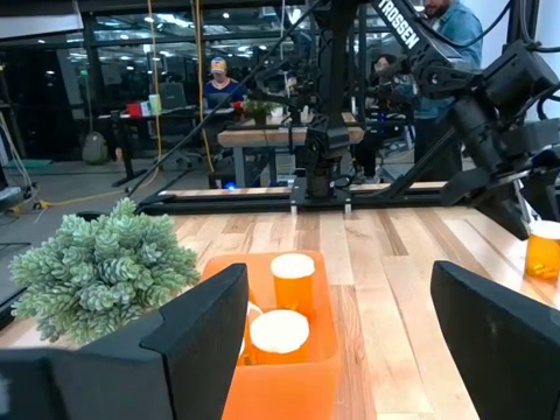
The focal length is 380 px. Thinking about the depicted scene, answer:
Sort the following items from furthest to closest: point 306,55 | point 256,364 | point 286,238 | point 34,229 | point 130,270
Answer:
point 34,229 > point 306,55 > point 286,238 > point 130,270 > point 256,364

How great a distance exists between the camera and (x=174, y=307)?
0.257 feet

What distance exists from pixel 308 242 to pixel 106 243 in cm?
35.6

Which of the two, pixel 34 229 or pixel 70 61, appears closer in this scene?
pixel 34 229

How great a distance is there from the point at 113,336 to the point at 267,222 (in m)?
0.656

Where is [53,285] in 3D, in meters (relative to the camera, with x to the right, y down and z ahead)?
(-0.183, 0.061, 0.317)

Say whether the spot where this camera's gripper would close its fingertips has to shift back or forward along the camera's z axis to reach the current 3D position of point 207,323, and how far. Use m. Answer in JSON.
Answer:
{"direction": "back", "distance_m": 0.031}

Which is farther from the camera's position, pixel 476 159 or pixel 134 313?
pixel 476 159

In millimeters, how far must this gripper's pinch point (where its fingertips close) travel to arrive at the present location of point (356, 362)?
276

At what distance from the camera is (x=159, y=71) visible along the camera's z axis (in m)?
4.345

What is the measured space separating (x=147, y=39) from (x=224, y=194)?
164.17 inches

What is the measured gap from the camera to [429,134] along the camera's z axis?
82.19 inches

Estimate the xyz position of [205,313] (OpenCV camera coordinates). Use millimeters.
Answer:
(-15, 21, 77)

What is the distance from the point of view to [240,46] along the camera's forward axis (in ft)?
13.706

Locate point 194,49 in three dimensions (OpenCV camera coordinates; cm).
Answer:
(-94.8, -178.8, 430.4)

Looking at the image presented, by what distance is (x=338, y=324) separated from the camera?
407 mm

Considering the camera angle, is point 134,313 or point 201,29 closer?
point 134,313

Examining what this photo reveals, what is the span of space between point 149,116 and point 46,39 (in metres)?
1.717

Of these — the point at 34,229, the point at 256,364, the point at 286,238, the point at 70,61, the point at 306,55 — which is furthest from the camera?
the point at 70,61

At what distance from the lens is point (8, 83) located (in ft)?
14.548

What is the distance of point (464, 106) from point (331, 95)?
25.4 centimetres

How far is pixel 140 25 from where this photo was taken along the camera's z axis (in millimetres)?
4319

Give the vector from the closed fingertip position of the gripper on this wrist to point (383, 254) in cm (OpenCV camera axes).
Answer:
(13.6, 4.7, 44.7)

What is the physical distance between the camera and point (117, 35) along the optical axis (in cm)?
434.4

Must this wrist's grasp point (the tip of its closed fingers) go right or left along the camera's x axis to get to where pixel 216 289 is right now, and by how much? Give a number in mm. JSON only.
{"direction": "left", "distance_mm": 33}

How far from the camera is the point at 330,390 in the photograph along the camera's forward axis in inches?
10.22

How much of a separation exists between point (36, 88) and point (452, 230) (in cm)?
509.1
